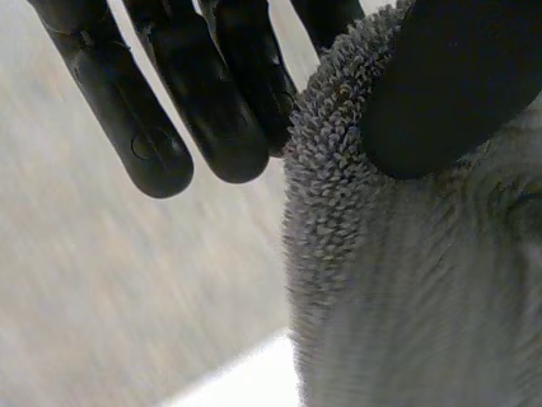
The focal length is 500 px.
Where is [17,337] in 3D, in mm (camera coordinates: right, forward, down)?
(-281, 571, 149)

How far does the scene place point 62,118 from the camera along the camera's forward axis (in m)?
0.568

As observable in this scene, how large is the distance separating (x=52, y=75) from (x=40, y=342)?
300 mm

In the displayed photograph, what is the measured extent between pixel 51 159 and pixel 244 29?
49.3 cm

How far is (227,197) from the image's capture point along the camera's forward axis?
615 mm

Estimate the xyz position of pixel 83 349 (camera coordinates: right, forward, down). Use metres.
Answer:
(-0.215, 0.587, 0.167)

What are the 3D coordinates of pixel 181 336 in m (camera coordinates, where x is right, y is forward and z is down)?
(-0.107, 0.611, 0.159)

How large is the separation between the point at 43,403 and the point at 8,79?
0.365 metres

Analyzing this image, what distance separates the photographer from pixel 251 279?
0.627 m

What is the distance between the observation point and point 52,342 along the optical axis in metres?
0.579

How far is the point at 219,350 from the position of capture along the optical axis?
2.043 ft

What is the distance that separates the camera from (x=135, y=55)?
58.4 cm

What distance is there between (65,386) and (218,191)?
0.924 ft

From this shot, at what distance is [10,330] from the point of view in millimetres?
569

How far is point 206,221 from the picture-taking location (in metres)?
0.611

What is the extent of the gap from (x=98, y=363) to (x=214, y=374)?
0.444 ft

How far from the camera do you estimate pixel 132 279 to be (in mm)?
595

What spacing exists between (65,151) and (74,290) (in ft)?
0.518
